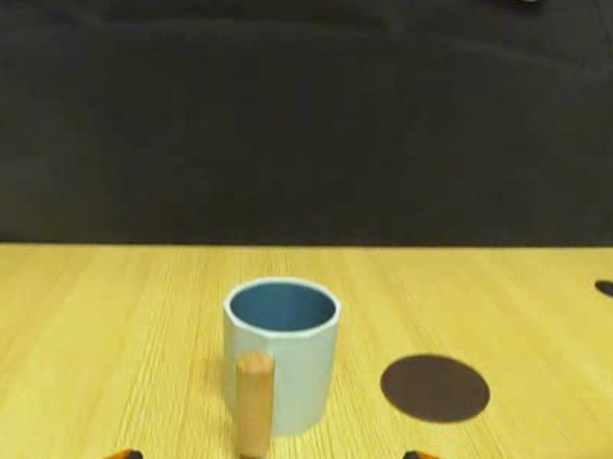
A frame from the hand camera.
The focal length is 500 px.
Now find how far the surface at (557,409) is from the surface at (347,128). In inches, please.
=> about 15.8 in
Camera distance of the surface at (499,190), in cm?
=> about 61.9 cm
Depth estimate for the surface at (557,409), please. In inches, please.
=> about 13.9 in
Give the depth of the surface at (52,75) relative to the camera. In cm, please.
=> about 48.2 cm
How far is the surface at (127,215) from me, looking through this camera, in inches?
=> about 22.8 in
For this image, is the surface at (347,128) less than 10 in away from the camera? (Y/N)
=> N
